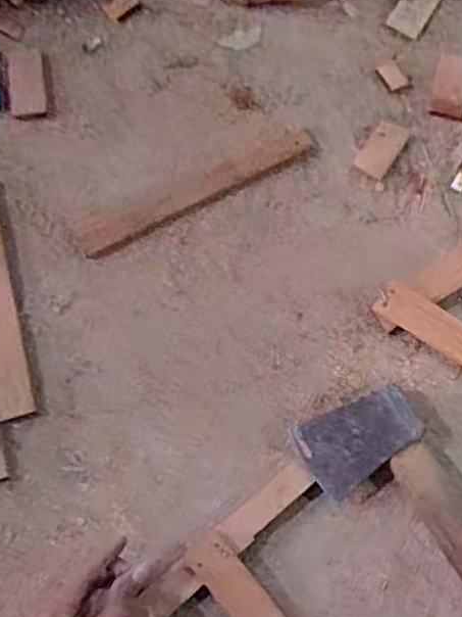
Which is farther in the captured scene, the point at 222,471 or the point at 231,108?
the point at 231,108

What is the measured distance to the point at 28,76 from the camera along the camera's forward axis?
74.8 centimetres

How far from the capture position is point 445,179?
0.689 m

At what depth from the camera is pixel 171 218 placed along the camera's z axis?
2.232ft

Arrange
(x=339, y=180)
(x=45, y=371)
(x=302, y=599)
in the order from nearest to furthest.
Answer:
(x=302, y=599)
(x=45, y=371)
(x=339, y=180)

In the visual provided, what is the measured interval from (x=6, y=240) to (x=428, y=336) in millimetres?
424

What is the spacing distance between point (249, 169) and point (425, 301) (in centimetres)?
22.8

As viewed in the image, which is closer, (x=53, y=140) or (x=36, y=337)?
(x=36, y=337)

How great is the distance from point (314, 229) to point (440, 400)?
0.215 metres

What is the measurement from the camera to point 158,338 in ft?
2.092

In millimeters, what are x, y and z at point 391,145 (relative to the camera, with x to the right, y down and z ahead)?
(173, -173, 708)

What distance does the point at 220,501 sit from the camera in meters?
0.570

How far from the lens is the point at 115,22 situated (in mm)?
775

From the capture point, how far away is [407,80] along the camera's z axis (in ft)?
2.408

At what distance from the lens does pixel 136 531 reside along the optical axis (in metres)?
0.571

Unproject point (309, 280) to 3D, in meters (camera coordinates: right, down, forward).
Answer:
(0.079, -0.027, 0.650)

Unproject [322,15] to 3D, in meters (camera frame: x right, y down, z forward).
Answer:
(0.107, -0.327, 0.771)

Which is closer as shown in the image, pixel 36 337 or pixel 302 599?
pixel 302 599

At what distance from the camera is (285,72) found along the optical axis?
75.0cm

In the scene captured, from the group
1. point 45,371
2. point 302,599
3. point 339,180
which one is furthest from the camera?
point 339,180

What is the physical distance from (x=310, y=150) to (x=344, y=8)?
0.629ft

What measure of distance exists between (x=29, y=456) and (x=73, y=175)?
28.6cm

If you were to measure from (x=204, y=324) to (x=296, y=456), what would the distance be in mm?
159
